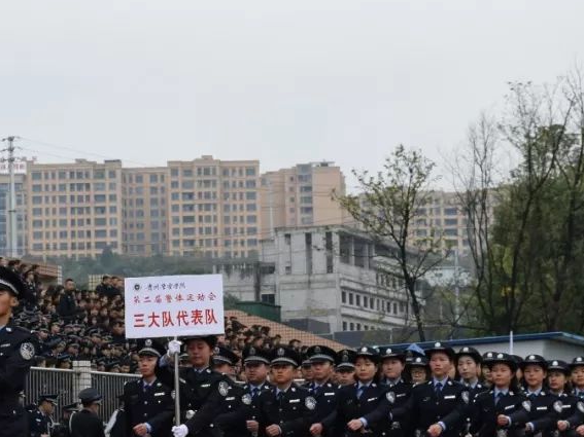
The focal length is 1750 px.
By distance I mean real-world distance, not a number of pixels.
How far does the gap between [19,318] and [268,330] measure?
1358 centimetres

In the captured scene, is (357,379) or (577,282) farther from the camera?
(577,282)

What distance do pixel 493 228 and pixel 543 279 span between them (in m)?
2.40

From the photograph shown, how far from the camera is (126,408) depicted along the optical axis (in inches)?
700

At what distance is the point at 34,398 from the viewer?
28.7 meters

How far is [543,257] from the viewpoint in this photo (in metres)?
58.3

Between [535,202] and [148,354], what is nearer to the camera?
[148,354]

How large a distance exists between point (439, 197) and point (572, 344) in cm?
3404

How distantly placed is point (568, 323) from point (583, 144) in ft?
27.1

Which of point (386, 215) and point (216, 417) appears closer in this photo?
point (216, 417)

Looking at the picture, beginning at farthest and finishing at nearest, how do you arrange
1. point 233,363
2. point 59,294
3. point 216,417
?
1. point 59,294
2. point 233,363
3. point 216,417

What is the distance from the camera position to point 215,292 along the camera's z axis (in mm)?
19125

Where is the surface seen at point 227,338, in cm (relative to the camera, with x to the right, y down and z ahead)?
(-142, 264, 3833)

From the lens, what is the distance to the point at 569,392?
19647 millimetres

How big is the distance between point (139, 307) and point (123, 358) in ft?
48.5

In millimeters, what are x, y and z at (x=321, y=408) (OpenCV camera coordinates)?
(294, 1873, 17230)

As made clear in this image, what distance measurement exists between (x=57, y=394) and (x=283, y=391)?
1290 cm

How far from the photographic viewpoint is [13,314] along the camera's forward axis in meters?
32.4

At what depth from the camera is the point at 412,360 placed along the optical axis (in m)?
17.5

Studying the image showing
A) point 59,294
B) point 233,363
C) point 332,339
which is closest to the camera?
point 233,363

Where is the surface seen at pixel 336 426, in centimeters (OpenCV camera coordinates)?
(44, 205, 1726)

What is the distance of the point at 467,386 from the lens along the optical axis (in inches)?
672

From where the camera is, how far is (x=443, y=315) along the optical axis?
75509 mm
